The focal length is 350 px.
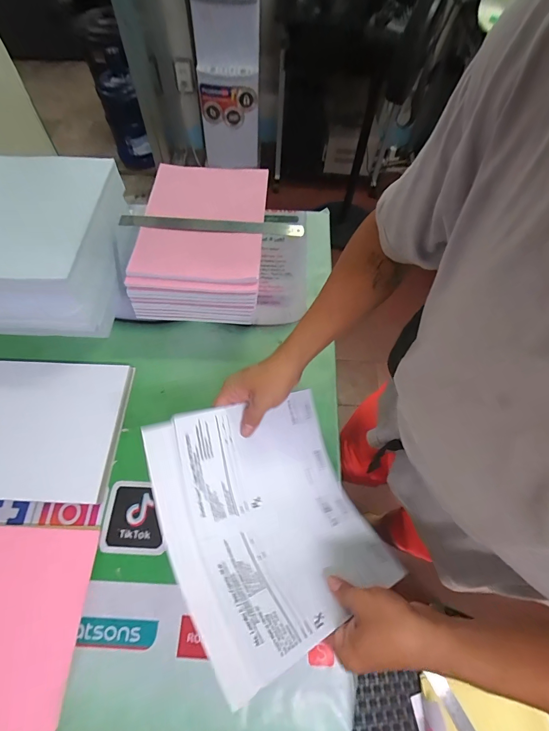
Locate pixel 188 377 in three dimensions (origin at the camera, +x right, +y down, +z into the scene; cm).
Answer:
(-14.7, 2.1, 59.8)

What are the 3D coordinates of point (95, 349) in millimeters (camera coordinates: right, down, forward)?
(-313, -28, 611)

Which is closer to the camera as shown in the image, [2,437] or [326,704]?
[326,704]

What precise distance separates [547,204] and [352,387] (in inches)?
50.43

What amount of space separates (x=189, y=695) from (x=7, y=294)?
585 millimetres

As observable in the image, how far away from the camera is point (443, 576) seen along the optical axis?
0.459m

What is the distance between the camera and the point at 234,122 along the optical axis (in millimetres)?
1637

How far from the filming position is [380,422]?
52.5 cm

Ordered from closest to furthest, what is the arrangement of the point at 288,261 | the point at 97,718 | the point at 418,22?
the point at 97,718 < the point at 288,261 < the point at 418,22

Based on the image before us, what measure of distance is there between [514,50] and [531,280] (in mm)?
118

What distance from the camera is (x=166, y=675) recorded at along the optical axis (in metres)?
0.421

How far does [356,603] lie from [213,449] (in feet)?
0.709

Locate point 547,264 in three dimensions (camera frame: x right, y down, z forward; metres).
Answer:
(0.144, -0.053, 0.184)

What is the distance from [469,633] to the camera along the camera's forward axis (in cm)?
29.9

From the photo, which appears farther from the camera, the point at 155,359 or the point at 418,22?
the point at 418,22

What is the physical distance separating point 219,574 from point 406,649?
0.184 metres

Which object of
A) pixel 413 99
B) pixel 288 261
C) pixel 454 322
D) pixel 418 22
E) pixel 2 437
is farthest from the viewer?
pixel 413 99

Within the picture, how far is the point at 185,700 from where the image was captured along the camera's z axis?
0.410 metres

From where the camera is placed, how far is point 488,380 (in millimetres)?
246

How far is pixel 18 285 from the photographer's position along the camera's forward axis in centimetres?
51.1

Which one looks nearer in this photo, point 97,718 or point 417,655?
point 417,655

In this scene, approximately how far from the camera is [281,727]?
41.2 centimetres

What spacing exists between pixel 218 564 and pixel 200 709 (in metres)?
0.196
